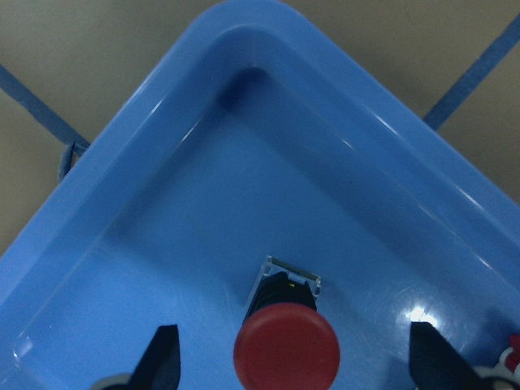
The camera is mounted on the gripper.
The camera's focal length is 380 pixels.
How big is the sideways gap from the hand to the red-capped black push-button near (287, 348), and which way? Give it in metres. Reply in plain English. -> 0.003 m to the left, approximately.
